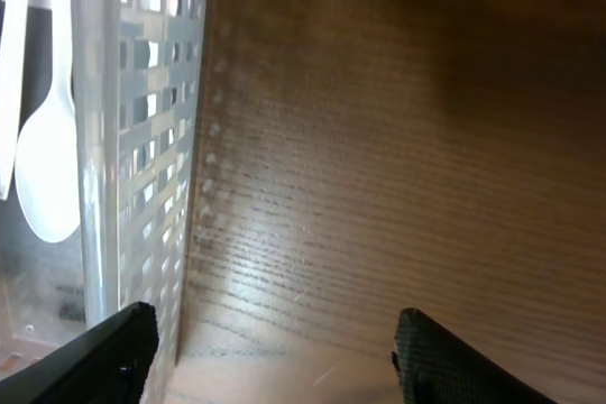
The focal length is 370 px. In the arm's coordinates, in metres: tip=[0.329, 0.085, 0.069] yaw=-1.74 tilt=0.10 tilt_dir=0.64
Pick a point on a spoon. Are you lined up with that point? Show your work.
Spoon: pixel (46, 157)
Going straight down, the gripper lands at: (287, 213)
Offset right in the picture ≈ -0.113 m
Offset up in the picture ≈ 0.024 m
Picture right, in the arm's axes = (cos(yaw), sin(yaw)) = (cos(-1.74), sin(-1.74)) = (-0.168, -0.986)
Picture up, in the arm's axes = (-sin(yaw), cos(yaw)) = (0.986, -0.168)
Move = offset right × picture right + offset up × picture up = -0.113 × (-0.168, -0.986) + 0.024 × (0.986, -0.168) = (0.043, 0.107) m
New position = tip + move = (0.329, 0.085) + (0.043, 0.107) = (0.372, 0.192) m
Length of the move = √(0.043² + 0.107²) = 0.115 m
Lined up (within 0.02 m)? 0.115 ≥ 0.02, so no
